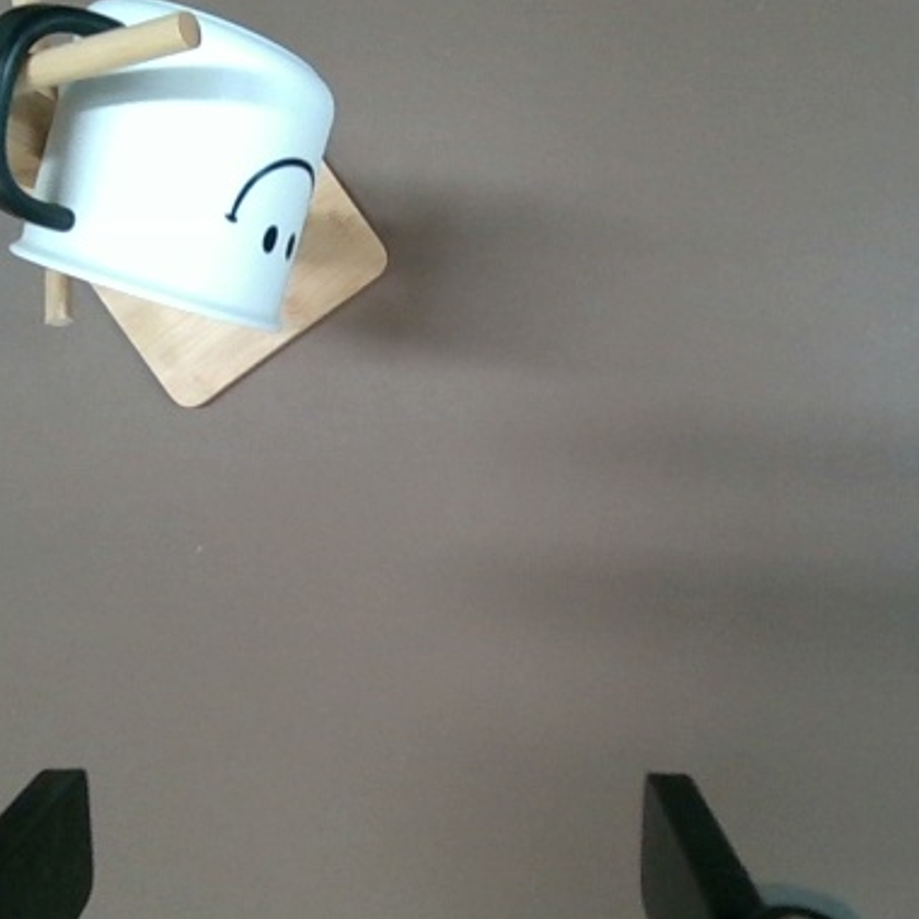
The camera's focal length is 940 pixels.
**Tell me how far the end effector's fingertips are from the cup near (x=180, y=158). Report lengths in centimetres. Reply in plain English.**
The Euclidean distance from the gripper fingertips to the cup near (x=180, y=158) is 21 centimetres.

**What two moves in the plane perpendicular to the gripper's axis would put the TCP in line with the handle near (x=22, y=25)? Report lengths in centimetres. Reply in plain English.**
To center the handle near (x=22, y=25) on the tool axis, the gripper moves 10 centimetres left and 18 centimetres up.

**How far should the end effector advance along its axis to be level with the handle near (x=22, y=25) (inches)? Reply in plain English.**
For the fingertips to be even with the handle near (x=22, y=25), the arm must advance 4 inches.

